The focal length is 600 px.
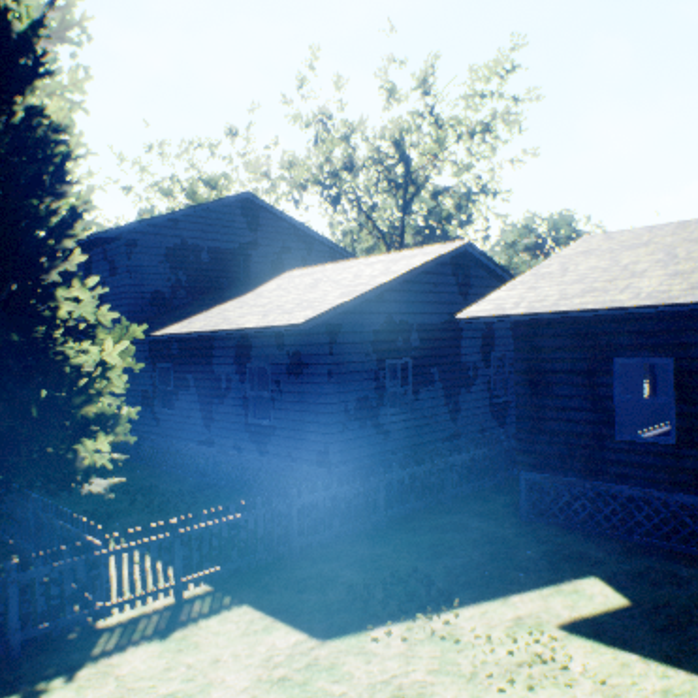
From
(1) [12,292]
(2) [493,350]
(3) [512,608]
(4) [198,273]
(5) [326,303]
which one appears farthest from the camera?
(4) [198,273]

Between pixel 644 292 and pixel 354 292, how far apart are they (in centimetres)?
602

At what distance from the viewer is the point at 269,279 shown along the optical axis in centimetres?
2196

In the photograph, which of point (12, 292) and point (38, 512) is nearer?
point (38, 512)

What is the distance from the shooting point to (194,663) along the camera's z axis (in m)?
7.53

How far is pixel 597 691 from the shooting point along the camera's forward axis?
698cm

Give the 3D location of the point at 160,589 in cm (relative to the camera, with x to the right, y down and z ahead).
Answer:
(-302, 383, 926)

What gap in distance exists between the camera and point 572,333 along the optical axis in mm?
12617

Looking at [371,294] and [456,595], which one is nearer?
[456,595]

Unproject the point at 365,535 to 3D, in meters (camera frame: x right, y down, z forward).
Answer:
(0.31, 3.92, 12.60)

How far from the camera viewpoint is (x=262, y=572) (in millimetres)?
10574

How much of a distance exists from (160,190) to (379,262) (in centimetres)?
5278

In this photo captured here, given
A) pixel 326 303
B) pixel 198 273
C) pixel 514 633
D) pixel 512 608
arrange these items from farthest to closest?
pixel 198 273, pixel 326 303, pixel 512 608, pixel 514 633

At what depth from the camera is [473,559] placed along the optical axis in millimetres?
11129

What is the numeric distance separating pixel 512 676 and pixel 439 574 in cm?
318

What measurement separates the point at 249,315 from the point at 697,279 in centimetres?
971

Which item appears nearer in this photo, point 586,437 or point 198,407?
point 586,437

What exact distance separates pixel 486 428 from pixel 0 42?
51.1 feet

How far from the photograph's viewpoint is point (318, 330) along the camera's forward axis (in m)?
14.1

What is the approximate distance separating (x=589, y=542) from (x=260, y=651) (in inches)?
281

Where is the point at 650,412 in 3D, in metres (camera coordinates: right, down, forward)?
(8.97, 1.96, 18.89)

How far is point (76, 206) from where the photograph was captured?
1167cm

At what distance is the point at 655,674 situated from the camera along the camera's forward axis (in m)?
7.33
